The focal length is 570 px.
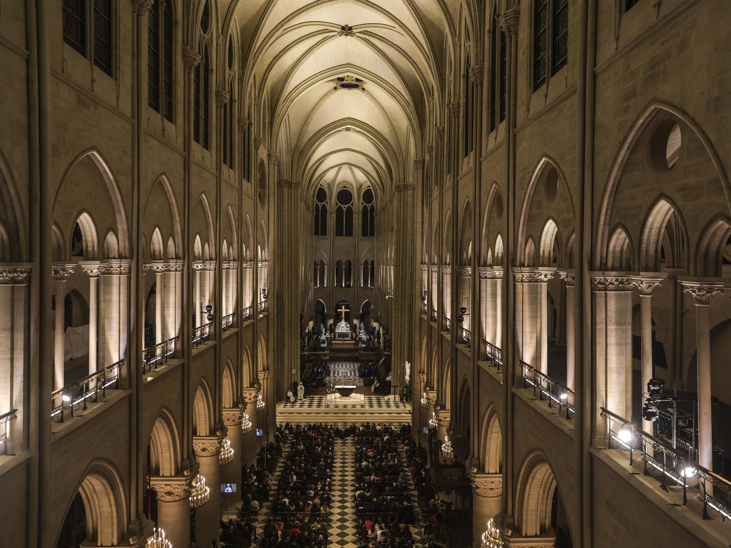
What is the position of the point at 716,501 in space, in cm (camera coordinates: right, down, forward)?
(384, 250, 629)

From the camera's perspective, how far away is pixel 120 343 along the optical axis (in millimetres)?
12095

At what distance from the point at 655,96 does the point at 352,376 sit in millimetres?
40863

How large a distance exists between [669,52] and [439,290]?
17.9 m

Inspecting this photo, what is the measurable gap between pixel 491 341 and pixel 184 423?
29.7 ft

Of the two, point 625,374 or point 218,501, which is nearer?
point 625,374

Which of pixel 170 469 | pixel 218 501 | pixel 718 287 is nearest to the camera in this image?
pixel 718 287

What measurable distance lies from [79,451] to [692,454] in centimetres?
931

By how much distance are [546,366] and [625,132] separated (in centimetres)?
647

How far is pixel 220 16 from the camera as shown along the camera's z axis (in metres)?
20.0

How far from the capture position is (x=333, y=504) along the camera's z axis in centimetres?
2334

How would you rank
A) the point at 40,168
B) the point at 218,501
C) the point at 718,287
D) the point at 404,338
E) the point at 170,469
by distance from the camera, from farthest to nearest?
1. the point at 404,338
2. the point at 218,501
3. the point at 170,469
4. the point at 40,168
5. the point at 718,287

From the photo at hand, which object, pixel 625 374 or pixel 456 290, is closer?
pixel 625 374

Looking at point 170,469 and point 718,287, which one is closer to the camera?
point 718,287

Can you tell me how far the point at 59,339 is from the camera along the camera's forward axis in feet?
32.7

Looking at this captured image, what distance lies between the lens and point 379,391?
4012 centimetres

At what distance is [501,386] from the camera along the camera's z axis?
46.7 ft

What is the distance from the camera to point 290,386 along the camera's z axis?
132ft

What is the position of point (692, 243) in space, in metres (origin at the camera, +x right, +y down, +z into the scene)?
(4.00, -0.37, 7.01)

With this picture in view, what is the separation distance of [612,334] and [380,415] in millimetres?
27892

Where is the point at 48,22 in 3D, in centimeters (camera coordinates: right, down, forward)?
(-486, -384, 859)

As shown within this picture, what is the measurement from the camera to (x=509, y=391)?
532 inches

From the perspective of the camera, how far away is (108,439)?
36.0 feet
